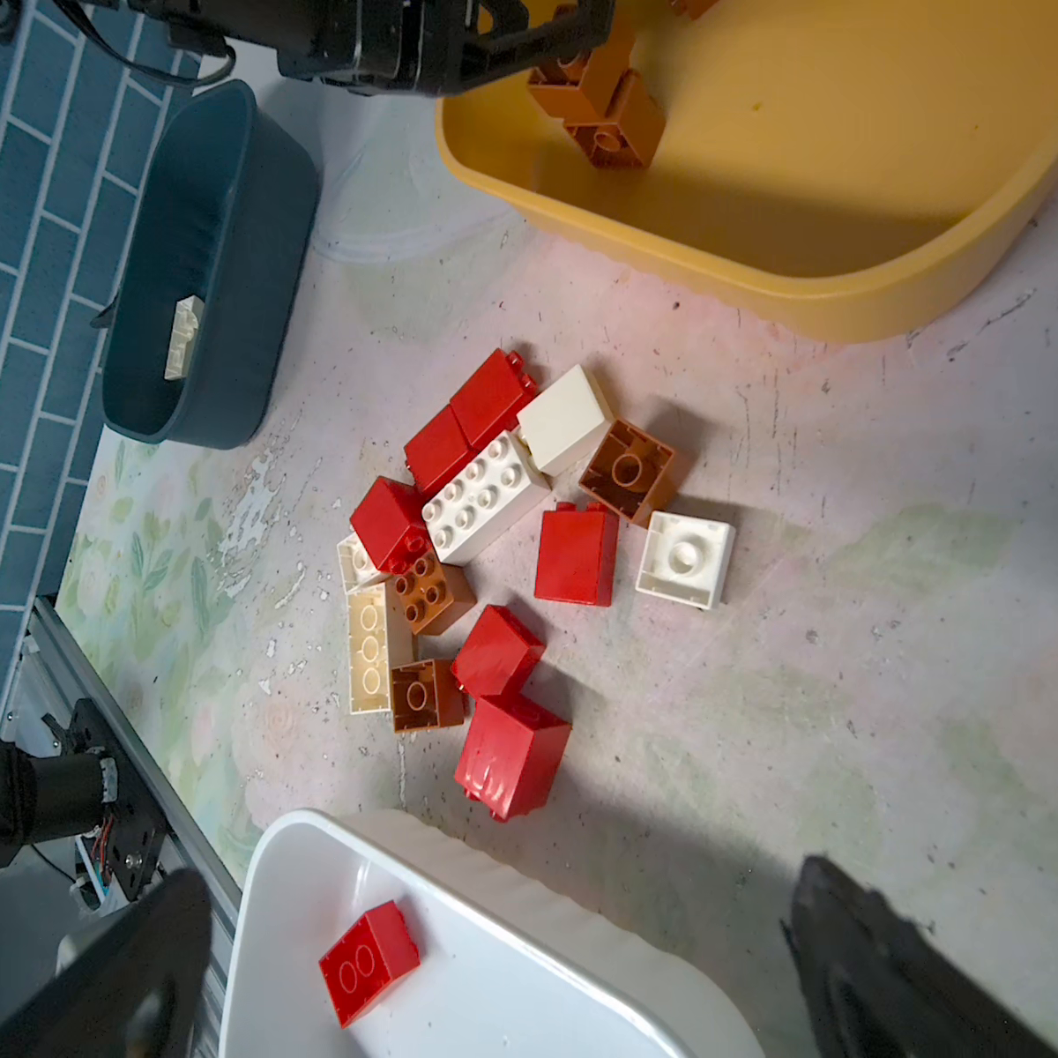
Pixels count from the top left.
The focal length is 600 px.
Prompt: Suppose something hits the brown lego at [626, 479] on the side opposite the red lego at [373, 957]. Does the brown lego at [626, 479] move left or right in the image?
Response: left

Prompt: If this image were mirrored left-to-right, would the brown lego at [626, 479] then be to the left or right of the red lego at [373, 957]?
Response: left

